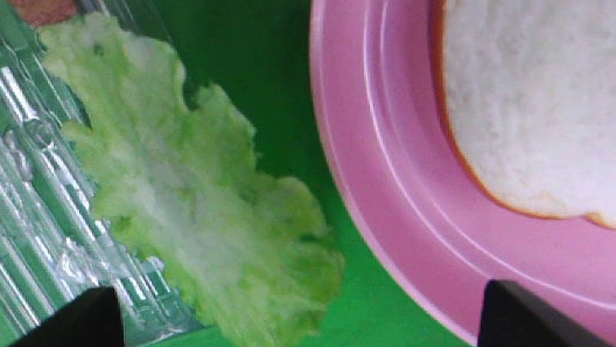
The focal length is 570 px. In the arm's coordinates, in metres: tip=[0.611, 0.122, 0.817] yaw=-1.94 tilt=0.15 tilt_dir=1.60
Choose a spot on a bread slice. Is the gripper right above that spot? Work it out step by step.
Bread slice: pixel (559, 41)
Going straight down, the gripper lands at: (328, 173)
Offset right in the picture ≈ 0.058 m
Offset up in the picture ≈ 0.050 m
Picture right, in the arm's axes = (cos(yaw), sin(yaw)) = (cos(-1.94), sin(-1.94)) = (-0.361, -0.933)
Picture up, in the arm's axes = (-sin(yaw), cos(yaw)) = (0.933, -0.361)
Move = offset right × picture right + offset up × picture up = 0.058 × (-0.361, -0.933) + 0.050 × (0.933, -0.361) = (0.026, -0.072) m
New position = tip + move = (0.611, 0.122) + (0.026, -0.072) = (0.637, 0.050) m
Length of the move = √(0.026² + (-0.072)²) = 0.077 m
Lined up (within 0.02 m)? 0.077 ≥ 0.02, so no
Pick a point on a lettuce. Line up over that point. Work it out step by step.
Lettuce: pixel (239, 238)
Going straight down, the gripper lands at: (328, 173)
Offset right in the picture ≈ -0.019 m
Offset up in the picture ≈ 0.004 m
Picture right, in the arm's axes = (cos(yaw), sin(yaw)) = (cos(-1.94), sin(-1.94)) = (-0.361, -0.933)
Picture up, in the arm's axes = (-sin(yaw), cos(yaw)) = (0.933, -0.361)
Move = offset right × picture right + offset up × picture up = -0.019 × (-0.361, -0.933) + 0.004 × (0.933, -0.361) = (0.011, 0.016) m
New position = tip + move = (0.611, 0.122) + (0.011, 0.016) = (0.622, 0.138) m
Length of the move = √(0.011² + 0.016²) = 0.019 m
Lined up before moving (within 0.02 m)? 0.019 < 0.02, so yes
